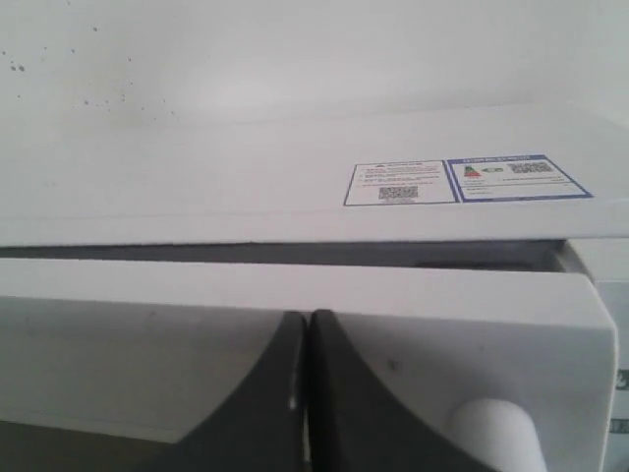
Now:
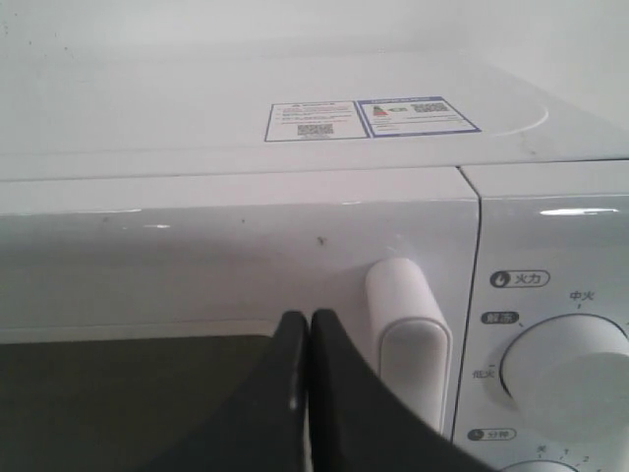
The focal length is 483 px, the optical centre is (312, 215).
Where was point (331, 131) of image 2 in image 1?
[416, 194]
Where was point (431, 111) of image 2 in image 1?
[532, 172]
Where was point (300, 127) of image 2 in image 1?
[382, 190]
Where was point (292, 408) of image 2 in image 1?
on the gripper
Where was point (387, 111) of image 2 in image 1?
[480, 172]
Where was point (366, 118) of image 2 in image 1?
[455, 180]
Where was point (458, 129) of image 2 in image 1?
[564, 193]
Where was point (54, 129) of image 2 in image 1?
[147, 191]
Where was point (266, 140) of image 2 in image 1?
[345, 204]
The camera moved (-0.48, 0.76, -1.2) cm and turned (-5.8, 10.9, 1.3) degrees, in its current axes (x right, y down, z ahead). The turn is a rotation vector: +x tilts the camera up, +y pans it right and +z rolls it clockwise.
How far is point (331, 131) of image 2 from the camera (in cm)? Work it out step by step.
In image 1: (416, 194)
Lens distortion: small
Without the rotation = (416, 194) rotated by (5.8, -10.9, -1.3) degrees = (322, 144)
Disparity in y = 144 - 131 = 13 px
Pixels from centre = 144 - 215 = -71 px
Depth = (focal length × move down - pixels from centre × move ahead) / disparity = (483 × 0.76 - (-71) × (-1.2)) / 13 = (367.08 - 85.2) / 13 = 281.88 / 13 = 21.7 cm
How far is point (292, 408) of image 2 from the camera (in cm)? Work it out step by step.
In image 1: it moves with the camera, so can't triangulate
Estimated depth ≈ 7.5 cm
